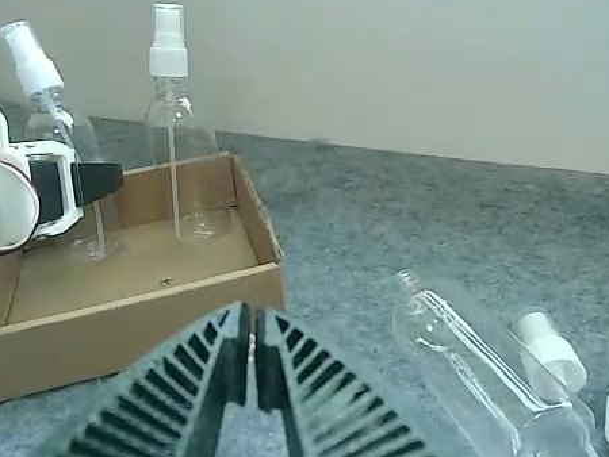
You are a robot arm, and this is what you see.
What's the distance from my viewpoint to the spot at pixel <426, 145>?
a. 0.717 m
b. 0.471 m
b
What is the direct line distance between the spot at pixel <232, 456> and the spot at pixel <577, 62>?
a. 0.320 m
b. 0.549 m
a
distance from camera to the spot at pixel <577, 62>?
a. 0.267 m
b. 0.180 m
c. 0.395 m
c
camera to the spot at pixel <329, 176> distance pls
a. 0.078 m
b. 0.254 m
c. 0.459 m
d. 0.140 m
c
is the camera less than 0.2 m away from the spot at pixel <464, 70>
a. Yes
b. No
b
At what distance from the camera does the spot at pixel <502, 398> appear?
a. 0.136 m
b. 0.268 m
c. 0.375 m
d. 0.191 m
b
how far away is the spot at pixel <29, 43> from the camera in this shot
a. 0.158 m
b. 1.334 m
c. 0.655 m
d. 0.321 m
d
